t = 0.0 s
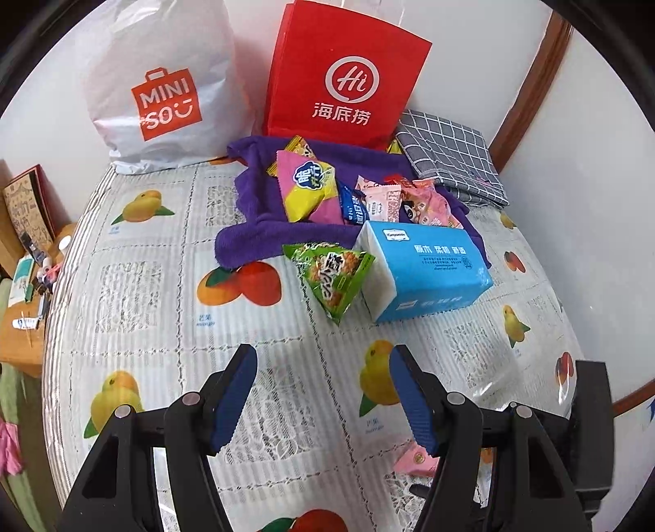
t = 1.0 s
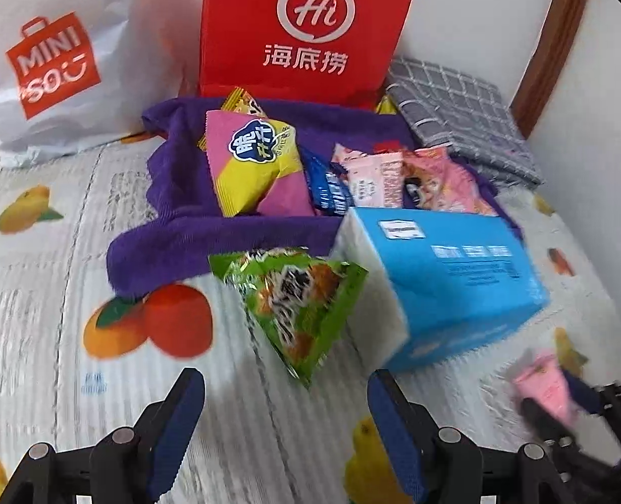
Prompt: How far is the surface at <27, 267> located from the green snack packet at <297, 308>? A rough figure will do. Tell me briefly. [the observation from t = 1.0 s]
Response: About 204 mm apart.

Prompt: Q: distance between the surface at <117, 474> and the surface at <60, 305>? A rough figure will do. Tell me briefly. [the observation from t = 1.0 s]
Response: 159 mm or so.

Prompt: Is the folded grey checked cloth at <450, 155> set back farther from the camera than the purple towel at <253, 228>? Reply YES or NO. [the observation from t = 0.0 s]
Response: YES

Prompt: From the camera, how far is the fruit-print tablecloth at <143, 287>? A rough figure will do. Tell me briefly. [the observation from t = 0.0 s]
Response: I'd say 204 mm.

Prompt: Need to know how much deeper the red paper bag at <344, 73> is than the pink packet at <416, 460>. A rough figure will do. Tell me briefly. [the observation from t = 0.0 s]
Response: The red paper bag at <344, 73> is 100 mm farther back.

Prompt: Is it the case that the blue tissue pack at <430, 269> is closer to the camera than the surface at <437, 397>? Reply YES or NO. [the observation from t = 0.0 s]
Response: NO

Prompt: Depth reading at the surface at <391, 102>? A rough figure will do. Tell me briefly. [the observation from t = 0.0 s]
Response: About 329 mm.

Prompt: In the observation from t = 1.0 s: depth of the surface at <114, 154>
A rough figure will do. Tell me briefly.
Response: It's 262 mm away.

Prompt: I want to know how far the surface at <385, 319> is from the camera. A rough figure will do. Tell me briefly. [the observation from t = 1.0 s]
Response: The depth is 154 mm.

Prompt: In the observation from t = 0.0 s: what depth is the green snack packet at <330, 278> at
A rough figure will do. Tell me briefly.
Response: Around 222 mm.

